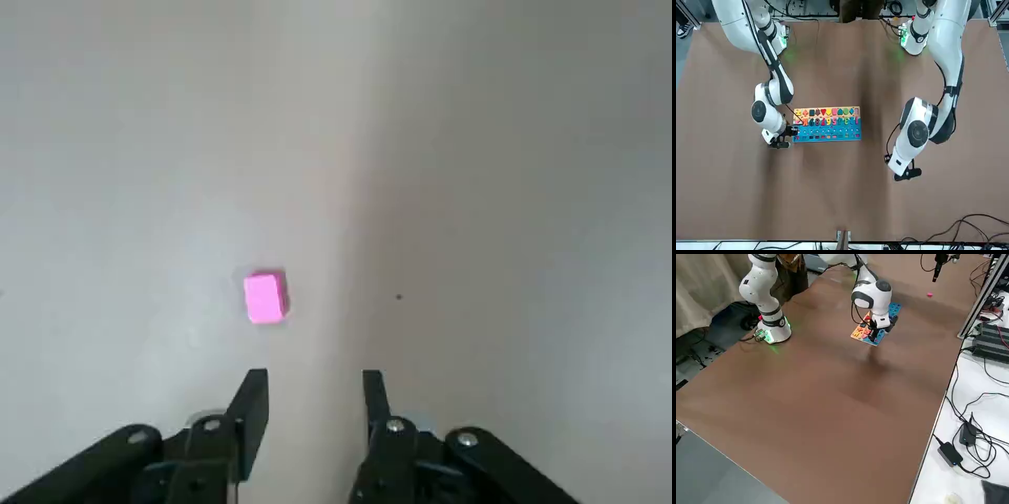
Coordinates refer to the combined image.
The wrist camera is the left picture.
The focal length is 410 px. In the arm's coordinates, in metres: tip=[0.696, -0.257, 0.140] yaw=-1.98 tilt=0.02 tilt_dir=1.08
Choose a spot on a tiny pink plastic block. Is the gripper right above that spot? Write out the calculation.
Tiny pink plastic block: pixel (265, 296)
Going straight down, the gripper lands at: (333, 303)
Gap right in the image ~ -0.048 m
Gap up in the image ~ 0.008 m
Image right, in the arm's axes = (cos(yaw), sin(yaw)) = (cos(-1.98), sin(-1.98)) = (-0.398, -0.917)
Image up, in the arm's axes = (-sin(yaw), cos(yaw)) = (0.917, -0.398)
Move = gap right * image right + gap up * image up = -0.048 * (-0.398, -0.917) + 0.008 * (0.917, -0.398) = (0.026, 0.041) m
Target = tip + move = (0.696, -0.257) + (0.026, 0.041) = (0.722, -0.216) m
Distance to move = sqrt(0.026**2 + 0.041**2) = 0.049 m
Lined up (within 0.02 m)? 0.049 >= 0.02, so no
